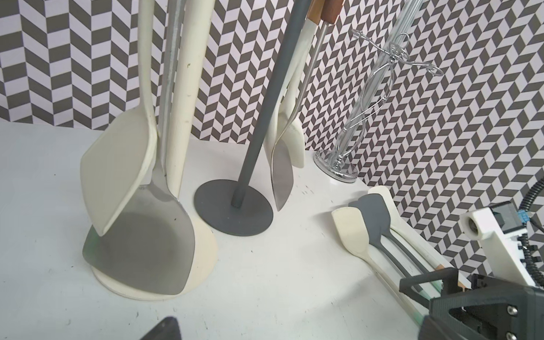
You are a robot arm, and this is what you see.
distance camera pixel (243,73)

~0.571 m.

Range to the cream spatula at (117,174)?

~0.212 m.

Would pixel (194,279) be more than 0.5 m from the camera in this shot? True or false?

False.

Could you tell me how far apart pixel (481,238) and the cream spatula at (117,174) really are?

~0.365 m.

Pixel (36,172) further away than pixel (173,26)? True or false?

True.

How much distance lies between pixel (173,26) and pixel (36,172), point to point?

~0.326 m.

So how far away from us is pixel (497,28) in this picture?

~0.562 m.

